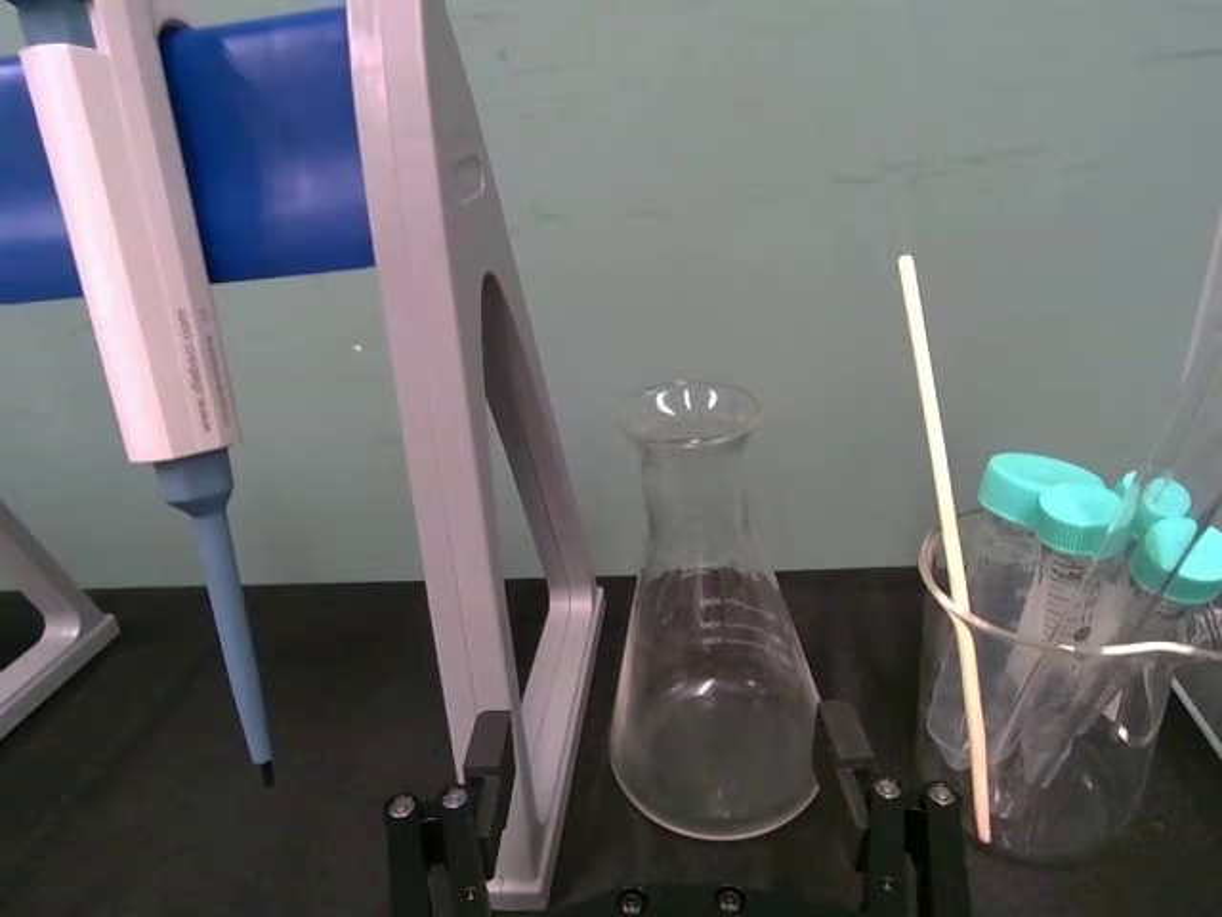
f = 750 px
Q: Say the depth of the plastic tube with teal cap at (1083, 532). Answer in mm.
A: 199
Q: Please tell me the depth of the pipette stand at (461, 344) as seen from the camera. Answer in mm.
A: 206
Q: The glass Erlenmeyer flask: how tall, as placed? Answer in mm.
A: 147
